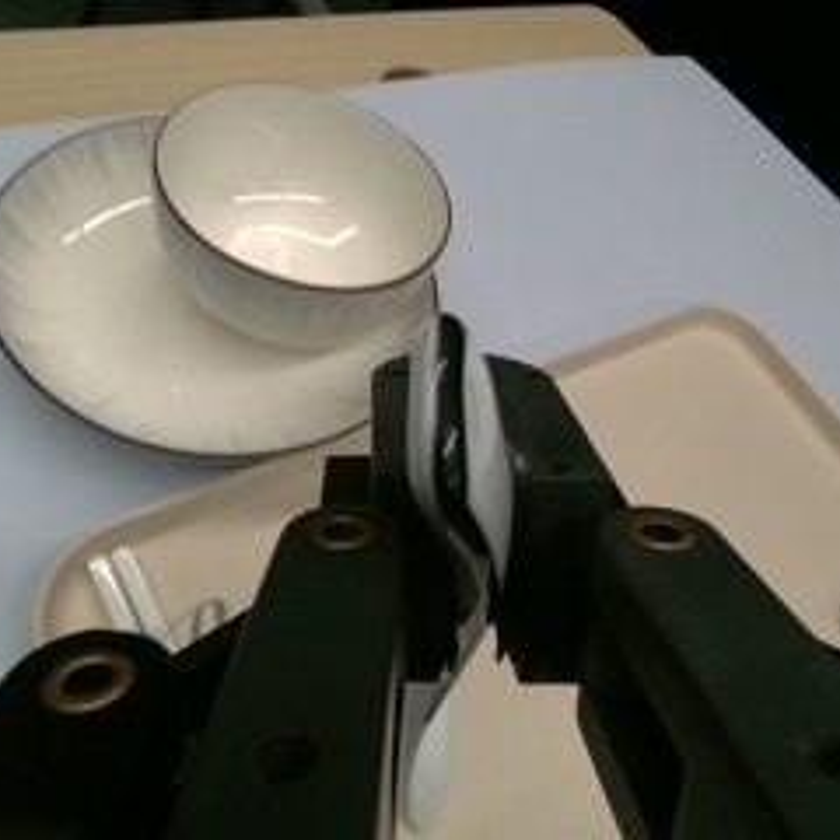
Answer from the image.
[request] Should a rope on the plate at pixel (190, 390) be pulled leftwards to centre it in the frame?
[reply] no
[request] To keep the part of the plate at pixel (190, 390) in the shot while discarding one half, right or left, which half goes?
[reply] right
